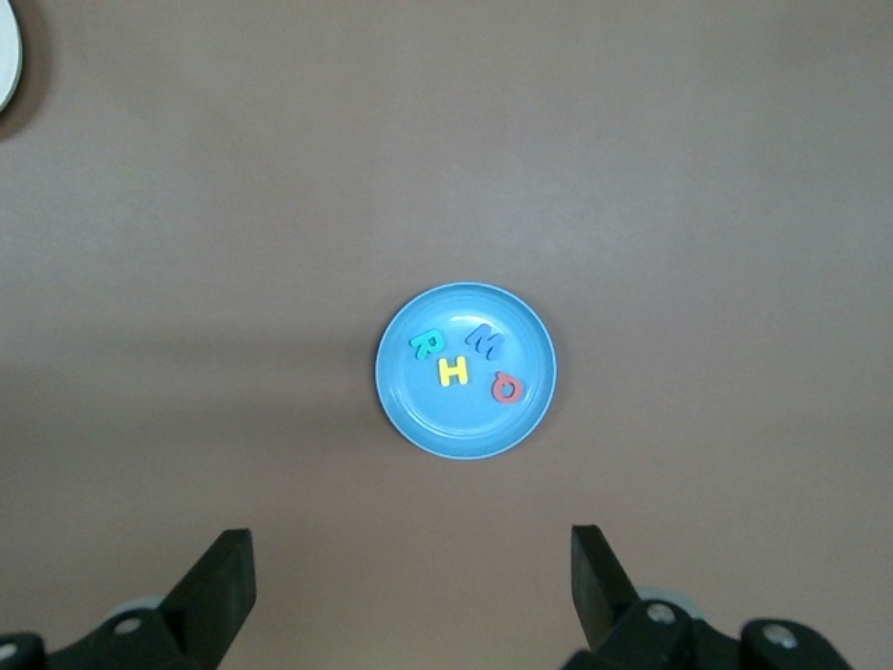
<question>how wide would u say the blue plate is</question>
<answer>0.199 metres</answer>
